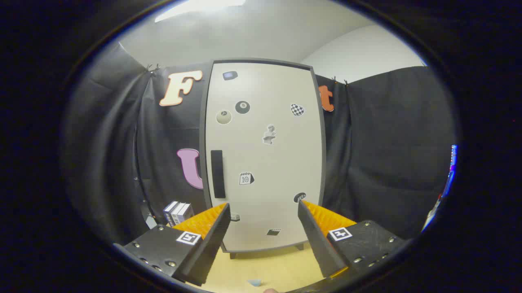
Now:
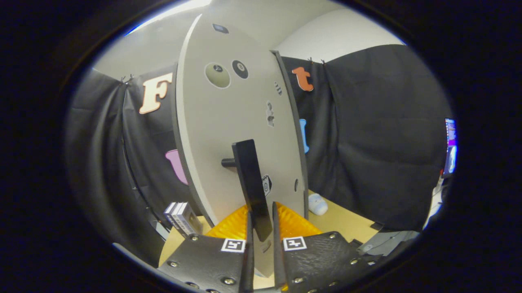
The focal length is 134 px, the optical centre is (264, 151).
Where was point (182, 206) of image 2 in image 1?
[183, 207]
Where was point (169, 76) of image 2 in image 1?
[197, 73]
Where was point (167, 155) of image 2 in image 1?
[179, 153]
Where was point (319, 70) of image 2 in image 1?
[342, 90]
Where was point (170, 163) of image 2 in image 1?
[180, 161]
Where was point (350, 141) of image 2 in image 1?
[361, 165]
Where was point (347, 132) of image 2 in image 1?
[359, 155]
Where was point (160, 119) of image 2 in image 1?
[179, 114]
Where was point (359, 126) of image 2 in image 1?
[371, 151]
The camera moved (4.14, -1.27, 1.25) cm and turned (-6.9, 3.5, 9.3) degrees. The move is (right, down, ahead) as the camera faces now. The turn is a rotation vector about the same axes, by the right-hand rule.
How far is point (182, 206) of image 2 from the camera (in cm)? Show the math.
Match in image 1: (183, 207)
Lens distortion: too large to triangulate
Estimated depth ≈ 55.3 cm
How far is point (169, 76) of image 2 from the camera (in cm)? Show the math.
Match in image 1: (197, 73)
Lens distortion: too large to triangulate
Estimated depth ≈ 55.2 cm
